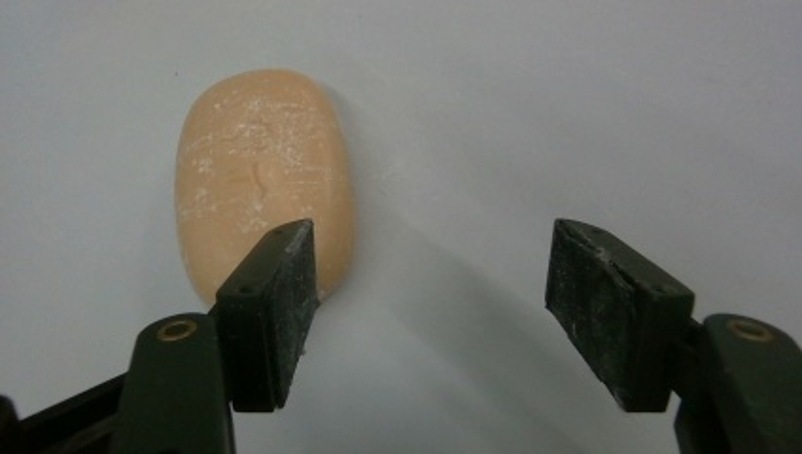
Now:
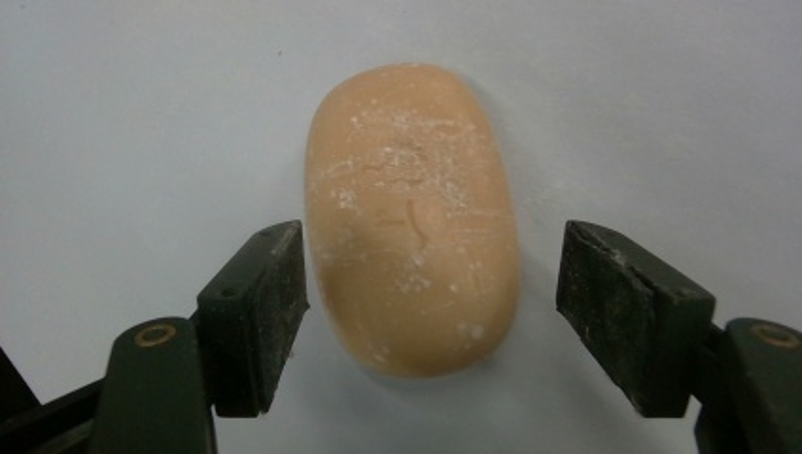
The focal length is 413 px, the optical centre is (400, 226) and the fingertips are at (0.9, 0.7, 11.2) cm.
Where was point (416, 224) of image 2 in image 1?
[259, 179]
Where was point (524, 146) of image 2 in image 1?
[372, 136]
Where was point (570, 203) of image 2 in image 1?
[409, 178]
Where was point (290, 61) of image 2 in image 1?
[184, 80]
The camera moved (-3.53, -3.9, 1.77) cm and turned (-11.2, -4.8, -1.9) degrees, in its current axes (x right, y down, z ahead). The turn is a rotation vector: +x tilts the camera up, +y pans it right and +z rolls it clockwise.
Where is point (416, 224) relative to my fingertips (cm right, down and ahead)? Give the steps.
Same point in image 1: (259, 179)
Lens distortion: small
Without the rotation = (259, 179) rotated by (11.2, 4.8, 1.9) degrees = (295, 92)
Parallax in y = 92 - 224 = -132 px
Pixels from centre = 92 - 226 = -134 px
Depth = (focal length · move down - pixels from centre · move ahead) / parallax = (413 · (-3.9) - (-134) · 1.77) / (-132) = (-1610.7 - (-237.18)) / (-132) = -1373.52 / (-132) = 10.4 cm
Right of the camera = (x - centre x) · depth / focal length = (416 - 400) · 10.4 / 413 = 0.4 cm
Down from the camera = (y - centre y) · depth / focal length = (224 - 226) · 10.4 / 413 = -0.1 cm
From the fingertips = (right, down, depth) - fingertips = (0.4, -0.1, 10.4) - (0.9, 0.7, 11.2) = (-0.5, -0.8, -0.8) cm
Between the fingers? yes
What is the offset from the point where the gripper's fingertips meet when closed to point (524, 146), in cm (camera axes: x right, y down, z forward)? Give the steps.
Same point in image 1: (372, 136)
Lens distortion: small
Without the rotation = (372, 136) rotated by (11.2, 4.8, 1.9) degrees = (411, 46)
Parallax in x = 411 - 524 = -113 px
Pixels from centre = 411 - 400 = 11 px
Depth = (focal length · move right - pixels from centre · move ahead) / parallax = (413 · (-3.53) - 11 · 1.77) / (-113) = (-1457.89 - 19.47) / (-113) = -1477.36 / (-113) = 13.1 cm
Right of the camera = (x - centre x) · depth / focal length = (524 - 400) · 13.1 / 413 = 3.9 cm
Down from the camera = (y - centre y) · depth / focal length = (146 - 226) · 13.1 / 413 = -2.5 cm
From the fingertips = (right, down, depth) - fingertips = (3.9, -2.5, 13.1) - (0.9, 0.7, 11.2) = (3.0, -3.2, 1.9) cm
Between the fingers? no
